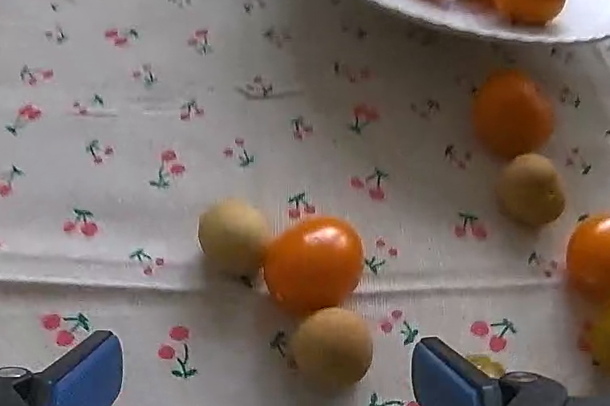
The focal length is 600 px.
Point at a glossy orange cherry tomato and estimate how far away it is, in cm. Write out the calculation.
Pixel: (314, 265)
Endpoints: (264, 280), (363, 249)
Size in the image = √((363 − 264)² + (280 − 249)²) = 104 px
True size ≈ 3.4 cm
Distance = focal length × true size ÷ size in the image = 600 × 3.4 ÷ 104 = 19.6 cm
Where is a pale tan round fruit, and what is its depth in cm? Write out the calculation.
Pixel: (233, 232)
Endpoints: (219, 270), (245, 201)
Size in the image = √((245 − 219)² + (270 − 201)²) = 74 px
True size ≈ 2.5 cm
Distance = focal length × true size ÷ size in the image = 600 × 2.5 ÷ 74 = 20.3 cm
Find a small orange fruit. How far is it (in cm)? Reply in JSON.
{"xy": [510, 108], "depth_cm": 22.9}
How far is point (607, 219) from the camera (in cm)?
19.9
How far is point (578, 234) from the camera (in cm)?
20.2
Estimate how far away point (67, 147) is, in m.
0.25
